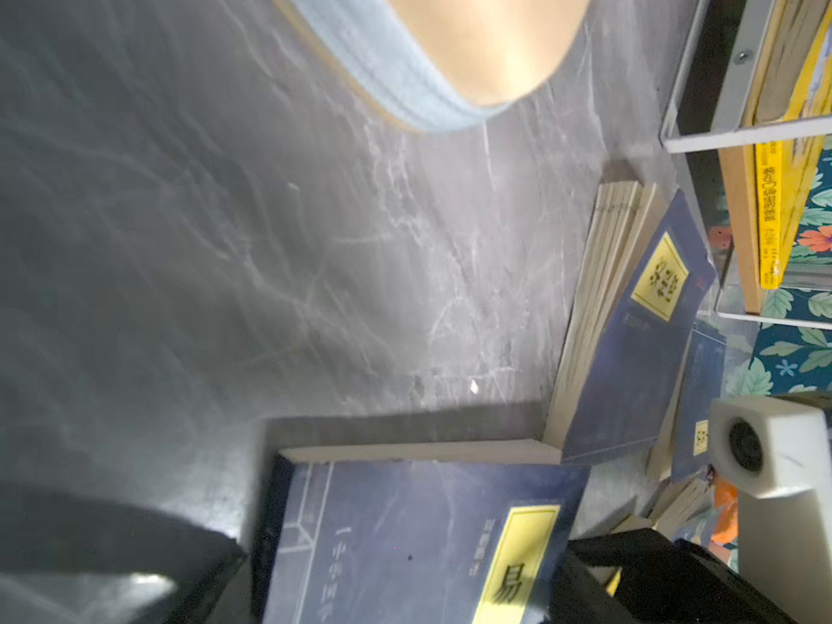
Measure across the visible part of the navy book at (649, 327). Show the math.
True size ≈ 13.4 cm
Edges: (602, 461), (691, 213)
Size in pixels = sqrt((691 - 602)^2 + (461 - 213)^2) = 263 px
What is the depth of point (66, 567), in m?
0.073
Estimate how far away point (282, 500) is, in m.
0.094
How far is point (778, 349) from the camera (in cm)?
76.4
